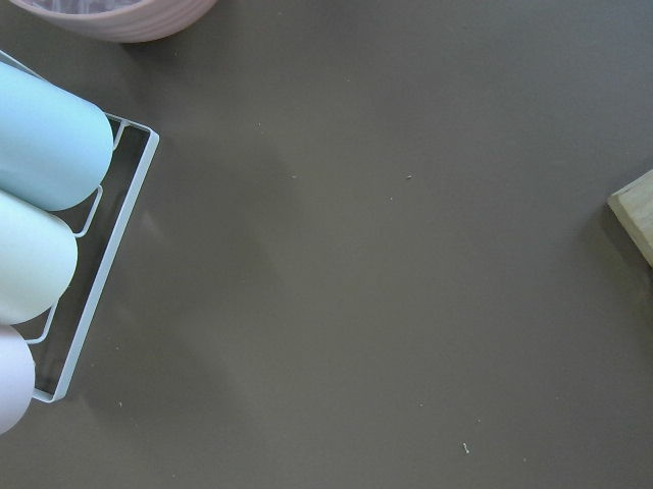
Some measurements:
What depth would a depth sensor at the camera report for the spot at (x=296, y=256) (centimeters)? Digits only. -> 37.1
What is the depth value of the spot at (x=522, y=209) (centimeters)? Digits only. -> 36.3
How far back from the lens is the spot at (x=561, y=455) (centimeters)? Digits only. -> 34.4
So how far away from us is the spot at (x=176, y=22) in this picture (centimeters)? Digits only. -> 33.4
